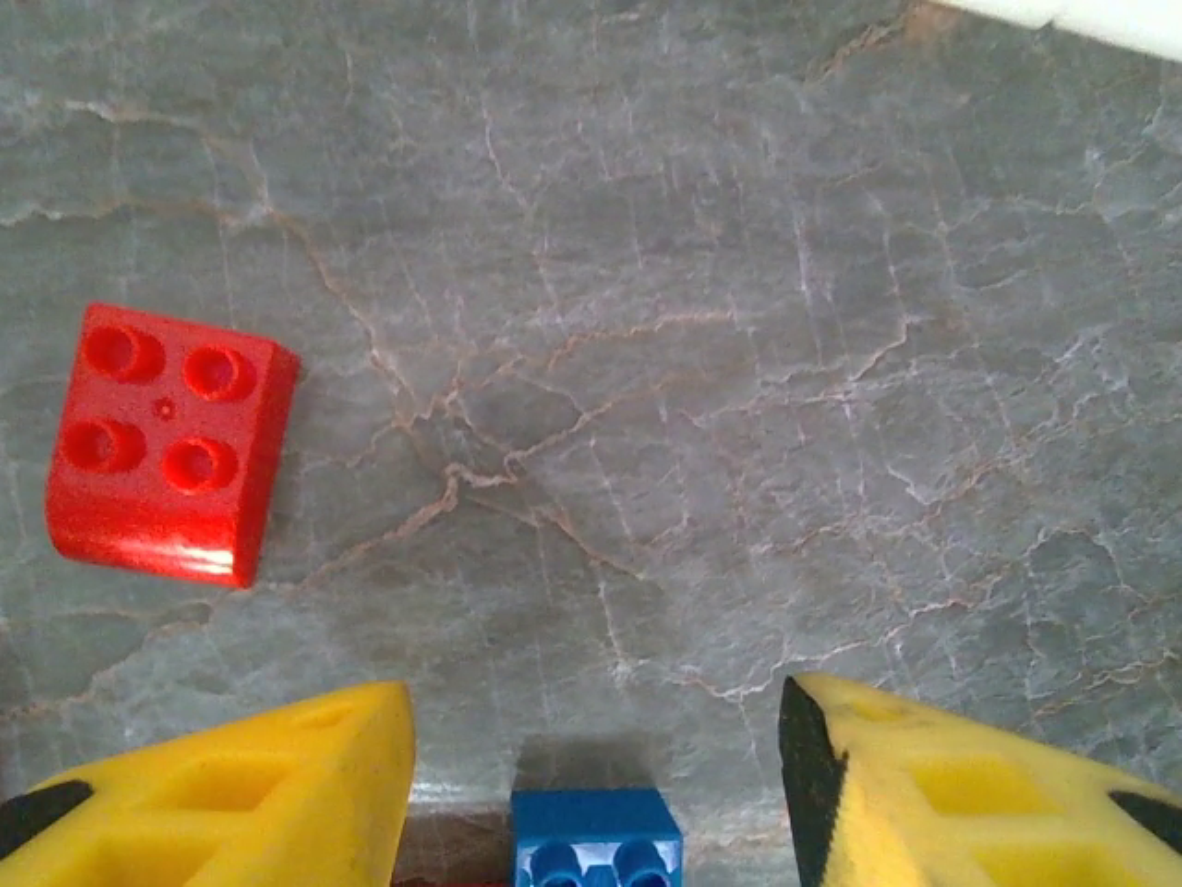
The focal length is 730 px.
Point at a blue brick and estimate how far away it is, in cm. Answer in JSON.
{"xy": [595, 838], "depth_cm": 13.4}
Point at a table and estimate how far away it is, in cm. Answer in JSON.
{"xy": [739, 370], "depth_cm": 15.9}
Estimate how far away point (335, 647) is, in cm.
14.6
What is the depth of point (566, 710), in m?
0.152
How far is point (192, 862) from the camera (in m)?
0.058
